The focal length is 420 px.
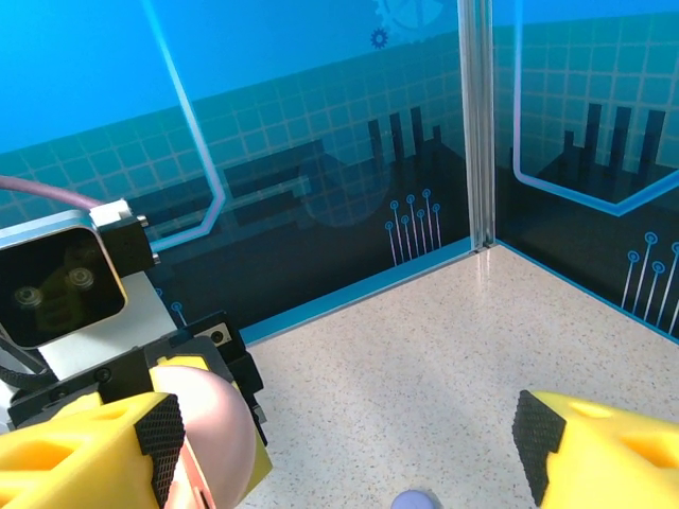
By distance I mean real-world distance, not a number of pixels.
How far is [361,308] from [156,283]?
0.36 m

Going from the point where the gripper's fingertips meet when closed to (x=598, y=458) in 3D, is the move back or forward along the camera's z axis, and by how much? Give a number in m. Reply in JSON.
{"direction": "back", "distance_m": 0.028}

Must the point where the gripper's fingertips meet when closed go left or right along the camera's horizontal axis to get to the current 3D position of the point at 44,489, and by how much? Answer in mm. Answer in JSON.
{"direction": "left", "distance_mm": 41}

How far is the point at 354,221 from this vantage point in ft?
2.65

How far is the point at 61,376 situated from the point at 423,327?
582mm

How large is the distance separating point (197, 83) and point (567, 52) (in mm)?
541

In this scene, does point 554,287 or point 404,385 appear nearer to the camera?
point 404,385

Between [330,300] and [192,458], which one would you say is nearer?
[192,458]

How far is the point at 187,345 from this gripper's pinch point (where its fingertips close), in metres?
0.10

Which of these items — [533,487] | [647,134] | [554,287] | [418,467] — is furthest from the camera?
[554,287]

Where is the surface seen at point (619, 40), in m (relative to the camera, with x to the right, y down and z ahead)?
(0.354, -0.278, 0.524)

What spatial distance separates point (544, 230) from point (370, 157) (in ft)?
1.15

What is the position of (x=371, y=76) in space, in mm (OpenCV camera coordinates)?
(52, -308, 701)

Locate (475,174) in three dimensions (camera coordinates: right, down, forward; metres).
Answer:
(0.274, -0.172, 0.844)

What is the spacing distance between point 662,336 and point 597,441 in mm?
664

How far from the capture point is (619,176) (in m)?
0.59

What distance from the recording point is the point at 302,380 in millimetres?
647

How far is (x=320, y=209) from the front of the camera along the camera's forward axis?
768 mm

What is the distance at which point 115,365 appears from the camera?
171 mm

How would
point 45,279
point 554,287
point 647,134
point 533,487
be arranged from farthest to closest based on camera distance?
point 554,287 > point 647,134 > point 45,279 > point 533,487

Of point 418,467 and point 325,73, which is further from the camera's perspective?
point 325,73

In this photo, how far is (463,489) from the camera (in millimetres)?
458

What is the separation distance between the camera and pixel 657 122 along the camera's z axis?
516 millimetres

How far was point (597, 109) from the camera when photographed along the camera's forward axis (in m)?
0.58

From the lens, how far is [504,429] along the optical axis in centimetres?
50.8

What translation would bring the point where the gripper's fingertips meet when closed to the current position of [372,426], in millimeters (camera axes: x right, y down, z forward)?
(41, 188, 456)

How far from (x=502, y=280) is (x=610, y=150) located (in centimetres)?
27.6
